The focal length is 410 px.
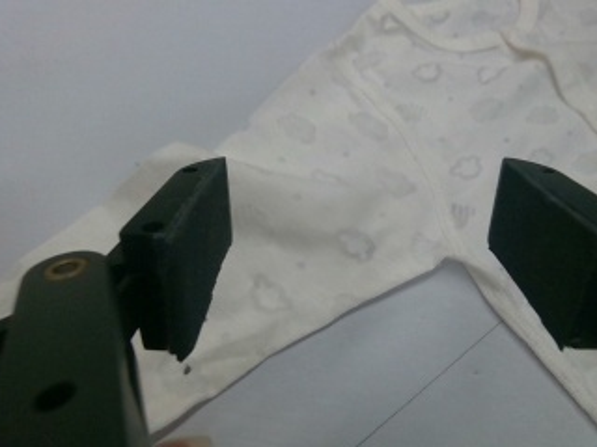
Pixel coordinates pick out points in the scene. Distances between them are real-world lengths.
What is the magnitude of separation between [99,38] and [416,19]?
17.5 cm

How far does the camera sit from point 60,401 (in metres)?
0.055

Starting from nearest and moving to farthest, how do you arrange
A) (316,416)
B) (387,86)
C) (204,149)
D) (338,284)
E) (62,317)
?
(62,317) → (316,416) → (338,284) → (204,149) → (387,86)

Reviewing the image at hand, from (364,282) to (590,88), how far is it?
0.178 meters

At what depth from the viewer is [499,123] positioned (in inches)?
7.82

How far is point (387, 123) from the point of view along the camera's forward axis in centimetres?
20.6

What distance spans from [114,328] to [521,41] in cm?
25.6

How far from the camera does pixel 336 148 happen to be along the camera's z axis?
0.199 meters

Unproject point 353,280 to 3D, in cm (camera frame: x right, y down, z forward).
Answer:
(2.4, 2.4, 17.0)

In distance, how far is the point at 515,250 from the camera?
95 millimetres

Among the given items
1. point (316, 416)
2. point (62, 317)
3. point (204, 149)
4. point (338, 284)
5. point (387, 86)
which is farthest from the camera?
point (387, 86)

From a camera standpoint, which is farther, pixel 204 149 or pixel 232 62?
pixel 232 62

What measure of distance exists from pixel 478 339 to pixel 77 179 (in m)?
0.185

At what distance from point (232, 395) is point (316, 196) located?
0.295 feet

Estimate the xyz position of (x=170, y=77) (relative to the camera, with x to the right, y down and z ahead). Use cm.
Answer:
(-6.5, -7.5, 21.2)

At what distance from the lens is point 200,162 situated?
0.356 feet

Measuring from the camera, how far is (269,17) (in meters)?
0.235

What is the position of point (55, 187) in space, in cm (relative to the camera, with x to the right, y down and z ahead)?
(-10.4, -1.6, 18.1)

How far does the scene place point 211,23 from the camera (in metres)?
0.230

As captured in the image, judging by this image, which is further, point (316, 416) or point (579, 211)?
point (316, 416)

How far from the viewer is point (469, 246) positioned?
0.579 feet

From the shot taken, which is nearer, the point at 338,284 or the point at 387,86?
the point at 338,284

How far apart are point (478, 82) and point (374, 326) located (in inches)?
5.61
